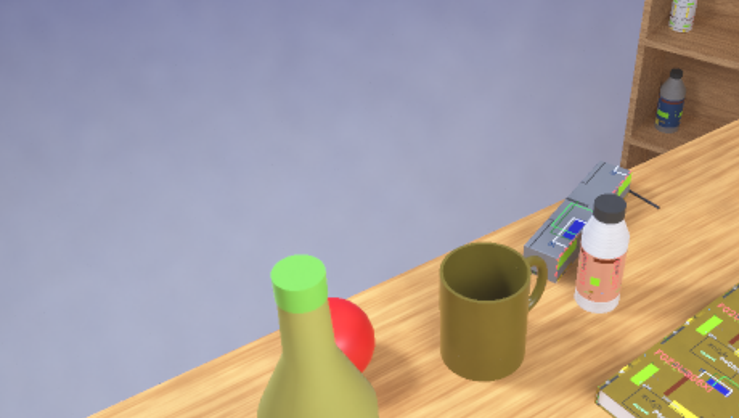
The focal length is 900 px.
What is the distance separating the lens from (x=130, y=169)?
2.664 metres

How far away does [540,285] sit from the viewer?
85.0 centimetres

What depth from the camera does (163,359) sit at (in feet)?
6.774

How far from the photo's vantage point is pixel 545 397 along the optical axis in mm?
801

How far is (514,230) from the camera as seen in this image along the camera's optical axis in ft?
3.250

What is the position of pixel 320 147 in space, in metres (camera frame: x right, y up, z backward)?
(-0.143, 0.182, -2.709)

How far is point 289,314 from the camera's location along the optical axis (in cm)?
50.3

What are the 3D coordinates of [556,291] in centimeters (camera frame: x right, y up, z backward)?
(19.2, -8.5, -90.9)

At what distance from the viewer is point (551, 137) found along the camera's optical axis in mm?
2690

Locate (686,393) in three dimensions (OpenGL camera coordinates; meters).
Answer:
(0.279, -0.162, -0.766)

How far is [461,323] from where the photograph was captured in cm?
78.5

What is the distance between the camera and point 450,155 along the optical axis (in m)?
2.643
